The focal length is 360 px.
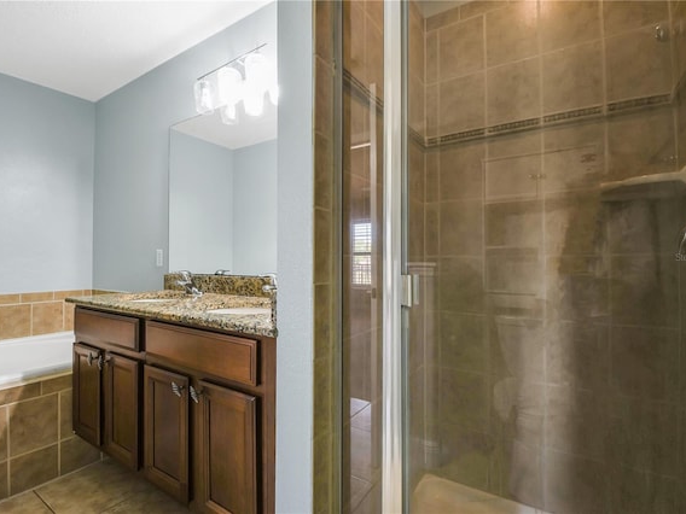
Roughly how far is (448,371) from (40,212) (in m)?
2.91

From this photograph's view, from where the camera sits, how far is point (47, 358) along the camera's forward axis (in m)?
2.43

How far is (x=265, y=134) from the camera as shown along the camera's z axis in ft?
6.41

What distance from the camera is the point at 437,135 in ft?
5.51

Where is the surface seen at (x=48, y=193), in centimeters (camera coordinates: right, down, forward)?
(-215, -46, 256)

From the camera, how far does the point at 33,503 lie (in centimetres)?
159

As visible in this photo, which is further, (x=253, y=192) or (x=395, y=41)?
(x=253, y=192)

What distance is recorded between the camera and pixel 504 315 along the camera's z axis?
65.7 inches

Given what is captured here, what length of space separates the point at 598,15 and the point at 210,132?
6.36ft

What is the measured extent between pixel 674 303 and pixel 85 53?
10.5 feet

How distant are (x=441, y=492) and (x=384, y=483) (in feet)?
2.04

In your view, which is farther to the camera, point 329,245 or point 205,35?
point 205,35

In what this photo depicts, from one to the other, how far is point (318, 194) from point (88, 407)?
161 cm

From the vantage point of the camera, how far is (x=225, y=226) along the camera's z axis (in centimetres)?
209

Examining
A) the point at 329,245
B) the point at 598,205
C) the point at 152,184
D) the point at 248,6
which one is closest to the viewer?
the point at 329,245

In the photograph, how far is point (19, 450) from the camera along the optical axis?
65.1 inches

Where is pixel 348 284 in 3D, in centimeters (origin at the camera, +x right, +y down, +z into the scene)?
(2, 9, 117)

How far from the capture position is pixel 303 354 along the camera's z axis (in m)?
1.04

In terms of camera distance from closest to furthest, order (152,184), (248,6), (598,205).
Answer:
(598,205) → (248,6) → (152,184)

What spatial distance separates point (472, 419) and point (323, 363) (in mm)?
1022

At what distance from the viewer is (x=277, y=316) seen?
1.10m

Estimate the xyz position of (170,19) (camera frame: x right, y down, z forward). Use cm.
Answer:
(-94, -129, 193)

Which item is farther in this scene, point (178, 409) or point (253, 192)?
point (253, 192)
